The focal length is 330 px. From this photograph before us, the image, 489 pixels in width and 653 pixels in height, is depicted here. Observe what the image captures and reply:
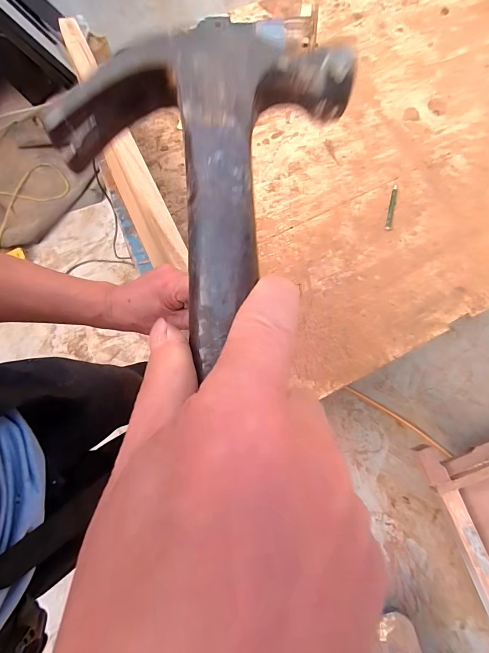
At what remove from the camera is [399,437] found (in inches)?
44.50

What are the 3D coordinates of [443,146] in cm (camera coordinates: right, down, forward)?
(36.4, -32.9, 60.0)

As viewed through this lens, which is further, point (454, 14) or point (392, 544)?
point (392, 544)

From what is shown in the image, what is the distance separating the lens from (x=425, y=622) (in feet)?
3.272

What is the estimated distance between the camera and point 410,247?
1.800 feet

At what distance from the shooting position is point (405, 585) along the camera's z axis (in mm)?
1044

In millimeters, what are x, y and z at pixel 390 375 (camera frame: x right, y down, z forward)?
(541, 181, 1209)

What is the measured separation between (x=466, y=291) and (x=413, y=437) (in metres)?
0.780

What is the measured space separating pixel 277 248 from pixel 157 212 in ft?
0.658

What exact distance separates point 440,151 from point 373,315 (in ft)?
1.139

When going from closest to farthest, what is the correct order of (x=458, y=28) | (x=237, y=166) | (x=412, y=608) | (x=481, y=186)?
(x=237, y=166), (x=481, y=186), (x=458, y=28), (x=412, y=608)

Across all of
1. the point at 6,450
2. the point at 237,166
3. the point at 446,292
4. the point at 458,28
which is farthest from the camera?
the point at 458,28

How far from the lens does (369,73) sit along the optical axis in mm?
649

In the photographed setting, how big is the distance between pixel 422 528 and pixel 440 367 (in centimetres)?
54.4

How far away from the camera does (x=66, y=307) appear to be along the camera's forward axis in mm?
331

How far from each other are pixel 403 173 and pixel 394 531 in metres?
1.089

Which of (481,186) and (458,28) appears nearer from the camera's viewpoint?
(481,186)

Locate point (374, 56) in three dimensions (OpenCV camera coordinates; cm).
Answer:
(26.4, -54.8, 66.5)

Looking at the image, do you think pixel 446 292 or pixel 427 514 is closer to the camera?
pixel 446 292

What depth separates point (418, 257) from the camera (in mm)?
542

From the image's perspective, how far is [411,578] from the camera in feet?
3.429

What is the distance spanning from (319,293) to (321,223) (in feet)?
0.428

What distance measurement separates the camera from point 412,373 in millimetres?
1212
